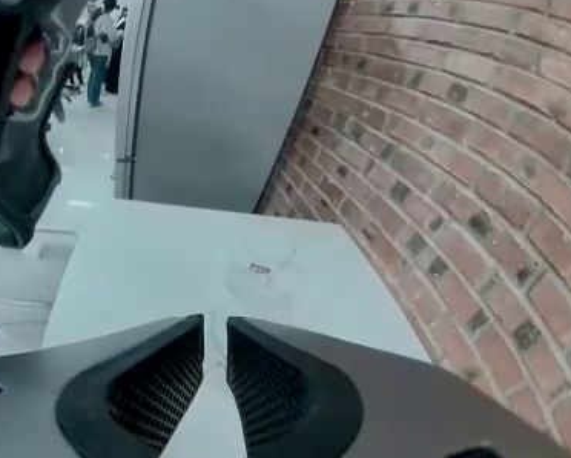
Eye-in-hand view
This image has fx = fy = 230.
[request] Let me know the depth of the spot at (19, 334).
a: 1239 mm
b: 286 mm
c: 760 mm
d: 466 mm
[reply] d
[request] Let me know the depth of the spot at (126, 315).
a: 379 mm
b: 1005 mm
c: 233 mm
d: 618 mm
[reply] c
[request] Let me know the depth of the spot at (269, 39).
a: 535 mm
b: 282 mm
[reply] a
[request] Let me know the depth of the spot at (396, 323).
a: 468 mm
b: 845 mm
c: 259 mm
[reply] a
